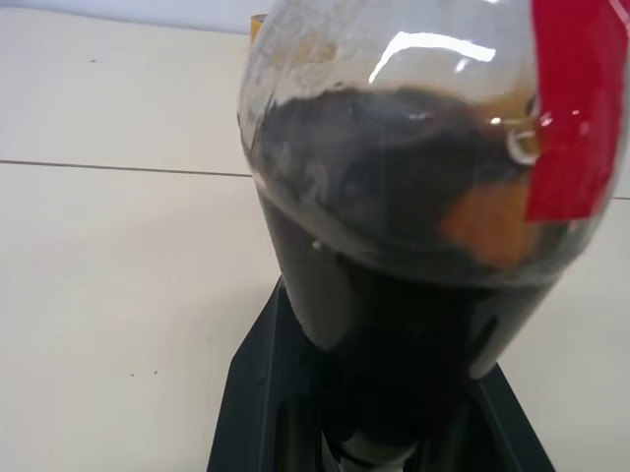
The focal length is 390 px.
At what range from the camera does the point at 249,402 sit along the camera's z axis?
59 mm

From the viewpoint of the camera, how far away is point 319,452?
6.1 cm

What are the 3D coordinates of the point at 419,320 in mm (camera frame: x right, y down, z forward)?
(16, 13, 59)

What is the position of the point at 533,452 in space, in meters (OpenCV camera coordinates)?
(0.033, 0.033, 0.058)

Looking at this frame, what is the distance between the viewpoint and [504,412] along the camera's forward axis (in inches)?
2.50

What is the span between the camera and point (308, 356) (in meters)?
0.065

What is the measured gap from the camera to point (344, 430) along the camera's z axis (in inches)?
2.66

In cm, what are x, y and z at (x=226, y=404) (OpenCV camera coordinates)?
(-1.4, 2.6, 6.0)

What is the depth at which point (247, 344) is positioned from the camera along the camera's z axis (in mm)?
69

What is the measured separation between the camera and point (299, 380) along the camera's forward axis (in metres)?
0.063

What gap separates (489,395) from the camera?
6.6 cm

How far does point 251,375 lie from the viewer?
6.3 cm
